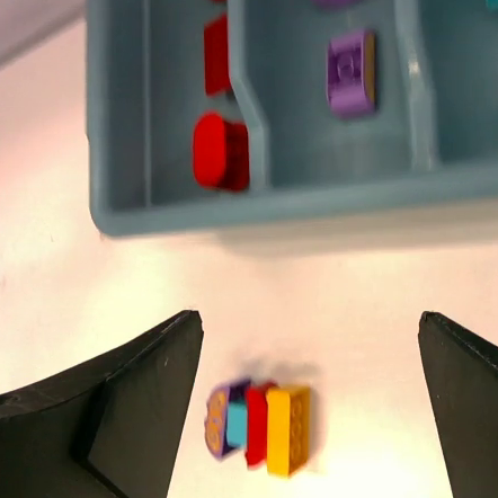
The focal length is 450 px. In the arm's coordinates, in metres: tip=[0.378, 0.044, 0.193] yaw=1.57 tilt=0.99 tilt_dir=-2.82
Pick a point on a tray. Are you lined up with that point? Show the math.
Tray: pixel (453, 54)
Spot straight below the gripper: (429, 301)
Offset right in the image ≈ 0.024 m
Offset up in the image ≈ 0.170 m
Image right, in the arm's axes = (cos(yaw), sin(yaw)) = (cos(1.57), sin(1.57)) = (0.001, 1.000)
Image up, in the arm's axes = (-sin(yaw), cos(yaw)) = (-1.000, 0.001)
Move = offset right × image right + offset up × image up = 0.024 × (0.001, 1.000) + 0.170 × (-1.000, 0.001) = (-0.170, 0.024) m
Target = tip + move = (0.378, 0.044) + (-0.170, 0.024) = (0.208, 0.068) m
Distance to move = √((-0.170)² + 0.024²) = 0.172 m
Lined up (within 0.02 m)? 0.172 ≥ 0.02, so no
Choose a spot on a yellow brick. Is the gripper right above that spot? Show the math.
Yellow brick: pixel (287, 401)
Spot straight below the gripper: (429, 301)
Offset right in the image ≈ -0.100 m
Offset up in the image ≈ -0.075 m
Image right, in the arm's axes = (cos(yaw), sin(yaw)) = (cos(1.57), sin(1.57)) = (0.001, 1.000)
Image up, in the arm's axes = (-sin(yaw), cos(yaw)) = (-1.000, 0.001)
Move = offset right × image right + offset up × image up = -0.100 × (0.001, 1.000) + (-0.075) × (-1.000, 0.001) = (0.075, -0.100) m
Target = tip + move = (0.378, 0.044) + (0.075, -0.100) = (0.453, -0.056) m
Distance to move = √(0.075² + (-0.100)²) = 0.125 m
Lined up (within 0.02 m)? 0.125 ≥ 0.02, so no
